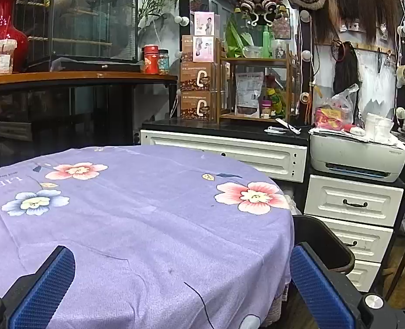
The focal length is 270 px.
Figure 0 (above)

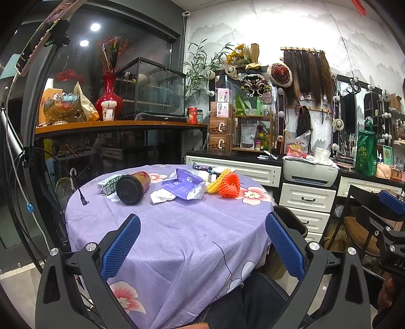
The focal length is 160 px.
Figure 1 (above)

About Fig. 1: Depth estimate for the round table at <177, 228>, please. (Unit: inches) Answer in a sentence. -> The round table at <177, 228> appears at a camera distance of 13.0 inches.
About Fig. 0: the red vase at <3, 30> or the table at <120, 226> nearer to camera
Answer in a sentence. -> Comparing the red vase at <3, 30> and the table at <120, 226>, the smaller distance from the camera belongs to the table.
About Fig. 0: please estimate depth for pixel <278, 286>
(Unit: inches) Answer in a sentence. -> In camera coordinates, pixel <278, 286> has a depth of 14.6 inches.
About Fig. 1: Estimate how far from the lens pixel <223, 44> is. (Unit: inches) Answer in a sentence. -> The depth at pixel <223, 44> is 52.7 inches.
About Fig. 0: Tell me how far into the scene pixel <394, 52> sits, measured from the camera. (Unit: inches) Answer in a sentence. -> Pixel <394, 52> lies at roughly 41.6 inches from the camera.
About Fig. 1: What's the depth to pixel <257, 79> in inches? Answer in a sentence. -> Relative to the camera, pixel <257, 79> sits at a depth of 44.5 inches.
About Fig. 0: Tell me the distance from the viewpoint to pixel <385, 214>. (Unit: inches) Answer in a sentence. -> Relative to the camera, pixel <385, 214> sits at a depth of 36.5 inches.
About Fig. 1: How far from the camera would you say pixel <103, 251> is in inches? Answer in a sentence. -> Pixel <103, 251> is at a depth of 2.5 inches.
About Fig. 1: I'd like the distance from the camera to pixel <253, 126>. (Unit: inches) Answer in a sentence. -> Along the camera's viewing axis, pixel <253, 126> is 48.6 inches out.
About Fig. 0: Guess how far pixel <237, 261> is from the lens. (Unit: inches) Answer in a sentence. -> Pixel <237, 261> sits 12.7 inches from the camera.
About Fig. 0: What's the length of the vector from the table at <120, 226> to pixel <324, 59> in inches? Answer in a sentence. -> From the table at <120, 226> to pixel <324, 59> it is 52.0 inches.
